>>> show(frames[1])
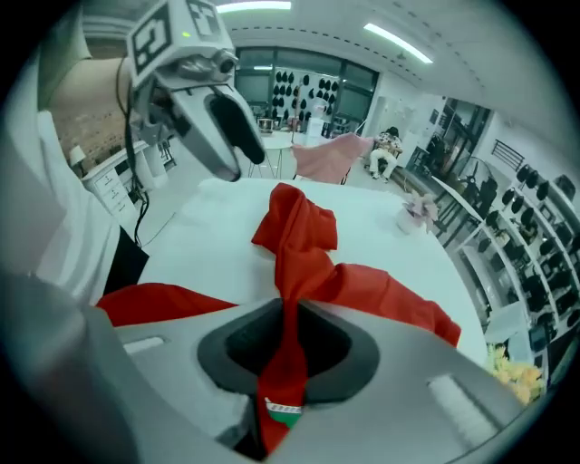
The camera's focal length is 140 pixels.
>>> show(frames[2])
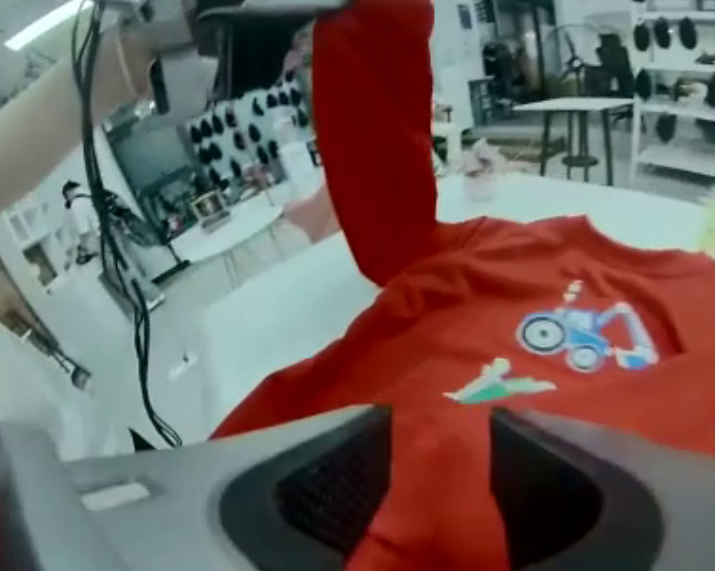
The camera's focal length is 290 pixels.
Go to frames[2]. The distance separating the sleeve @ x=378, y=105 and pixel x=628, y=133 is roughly 15 ft.
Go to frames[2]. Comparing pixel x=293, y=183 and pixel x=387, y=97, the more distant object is pixel x=293, y=183.
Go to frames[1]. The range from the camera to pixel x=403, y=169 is 10 ft.
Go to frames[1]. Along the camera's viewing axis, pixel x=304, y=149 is 4 ft out.
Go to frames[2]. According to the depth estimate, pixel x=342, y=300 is 1 ft from the camera.
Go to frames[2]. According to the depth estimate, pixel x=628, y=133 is 8 ft from the camera.
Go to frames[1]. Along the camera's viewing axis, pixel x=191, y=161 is 8 ft out.
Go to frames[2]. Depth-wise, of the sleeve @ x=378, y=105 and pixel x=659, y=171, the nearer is the sleeve @ x=378, y=105.
